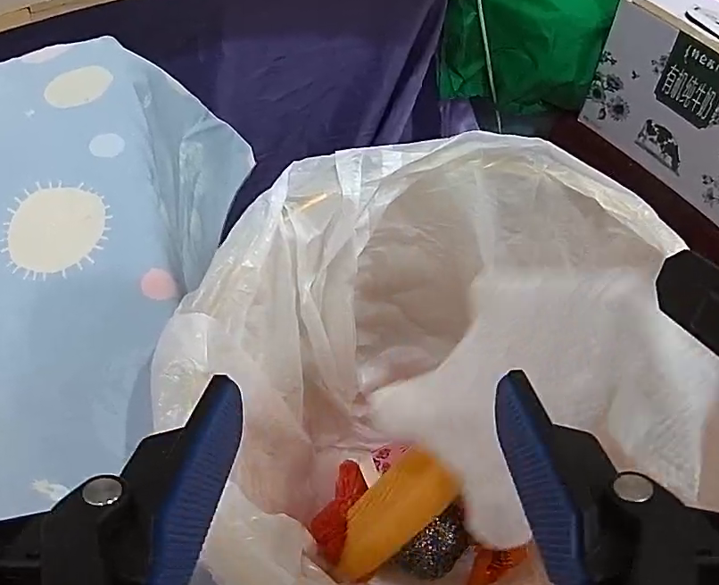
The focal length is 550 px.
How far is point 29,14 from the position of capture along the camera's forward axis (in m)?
0.363

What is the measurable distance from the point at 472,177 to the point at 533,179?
0.034 meters

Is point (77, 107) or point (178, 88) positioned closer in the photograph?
point (77, 107)

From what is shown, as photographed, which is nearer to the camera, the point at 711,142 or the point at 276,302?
the point at 276,302

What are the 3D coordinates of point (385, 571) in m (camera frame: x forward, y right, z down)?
(0.371, 0.019, 0.208)

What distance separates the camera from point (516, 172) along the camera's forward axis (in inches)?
10.56

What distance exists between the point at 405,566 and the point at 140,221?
29.2 cm

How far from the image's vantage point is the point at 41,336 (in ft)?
0.761

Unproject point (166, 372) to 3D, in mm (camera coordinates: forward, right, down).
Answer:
(189, -70, 30)

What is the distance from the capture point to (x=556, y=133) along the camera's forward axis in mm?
752

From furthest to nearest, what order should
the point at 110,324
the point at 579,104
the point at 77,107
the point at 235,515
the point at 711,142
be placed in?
1. the point at 579,104
2. the point at 711,142
3. the point at 77,107
4. the point at 110,324
5. the point at 235,515

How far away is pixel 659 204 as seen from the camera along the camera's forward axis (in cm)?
68.0

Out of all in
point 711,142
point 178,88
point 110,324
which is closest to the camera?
point 110,324

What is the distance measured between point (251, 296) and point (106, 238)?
10.4 cm

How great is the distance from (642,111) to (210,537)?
0.719 meters

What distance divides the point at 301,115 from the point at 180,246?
16.58 inches

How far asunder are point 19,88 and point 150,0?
0.193 metres

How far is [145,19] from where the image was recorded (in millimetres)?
476

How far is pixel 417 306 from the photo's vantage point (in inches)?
13.67

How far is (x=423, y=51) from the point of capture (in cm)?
63.1

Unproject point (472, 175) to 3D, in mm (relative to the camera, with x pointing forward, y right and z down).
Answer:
(265, 56, -58)

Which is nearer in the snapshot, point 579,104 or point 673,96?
point 673,96

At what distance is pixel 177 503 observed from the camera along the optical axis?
0.265 ft
